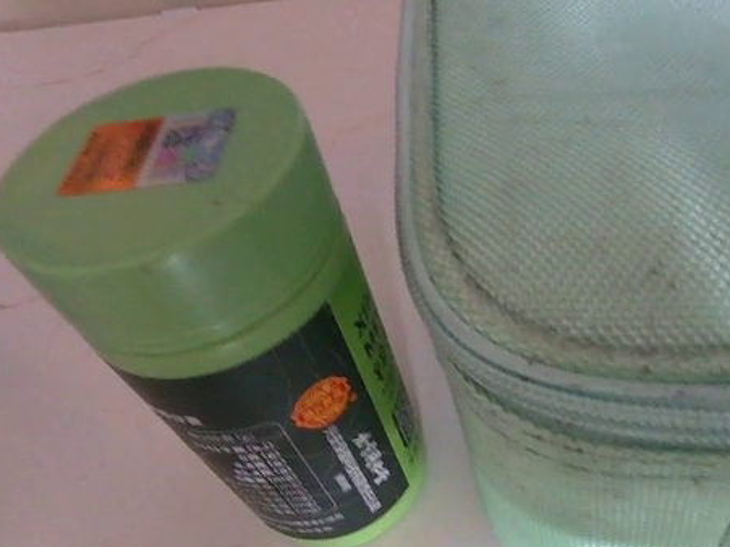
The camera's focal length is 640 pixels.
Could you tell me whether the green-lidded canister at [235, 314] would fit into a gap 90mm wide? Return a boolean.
true
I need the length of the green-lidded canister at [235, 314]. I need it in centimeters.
About 10.7cm, I think.
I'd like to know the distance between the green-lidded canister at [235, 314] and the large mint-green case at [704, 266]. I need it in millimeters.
I get 69mm.
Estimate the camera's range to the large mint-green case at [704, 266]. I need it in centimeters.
8.9cm.
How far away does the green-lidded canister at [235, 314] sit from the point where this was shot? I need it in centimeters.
About 9.5cm.
